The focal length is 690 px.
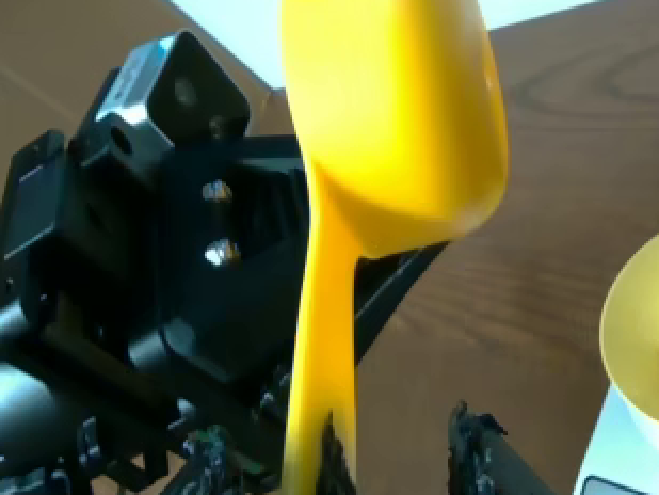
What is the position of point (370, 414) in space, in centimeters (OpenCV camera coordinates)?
(3.3, 13.6, 56.5)

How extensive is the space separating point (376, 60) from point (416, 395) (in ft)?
1.528

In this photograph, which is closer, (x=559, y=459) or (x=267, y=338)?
(x=267, y=338)

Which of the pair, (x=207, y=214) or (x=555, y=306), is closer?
(x=207, y=214)

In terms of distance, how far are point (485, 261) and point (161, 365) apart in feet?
1.484

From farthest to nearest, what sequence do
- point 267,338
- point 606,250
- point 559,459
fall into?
point 606,250
point 559,459
point 267,338

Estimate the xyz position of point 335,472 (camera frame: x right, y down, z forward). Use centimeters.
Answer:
(0.1, 2.7, 8.3)

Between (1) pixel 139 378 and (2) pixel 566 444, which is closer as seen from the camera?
(1) pixel 139 378

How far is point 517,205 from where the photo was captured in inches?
22.55

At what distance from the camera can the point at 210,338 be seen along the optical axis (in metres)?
0.141

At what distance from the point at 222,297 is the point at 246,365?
1.8 cm

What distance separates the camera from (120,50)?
942 millimetres

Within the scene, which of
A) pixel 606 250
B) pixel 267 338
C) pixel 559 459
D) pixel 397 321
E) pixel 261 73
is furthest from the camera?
pixel 261 73

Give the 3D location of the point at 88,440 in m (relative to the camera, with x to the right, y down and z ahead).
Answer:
(-0.056, 0.045, 0.159)

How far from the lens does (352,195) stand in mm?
108

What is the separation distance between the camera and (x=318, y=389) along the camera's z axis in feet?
0.286

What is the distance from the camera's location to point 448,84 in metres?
0.102

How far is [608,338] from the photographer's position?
14.04 inches

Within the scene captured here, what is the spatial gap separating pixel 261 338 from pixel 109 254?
0.039 m

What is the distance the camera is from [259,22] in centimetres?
92.9

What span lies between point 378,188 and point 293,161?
60mm

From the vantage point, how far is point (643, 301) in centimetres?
36.8

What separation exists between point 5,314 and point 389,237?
75mm
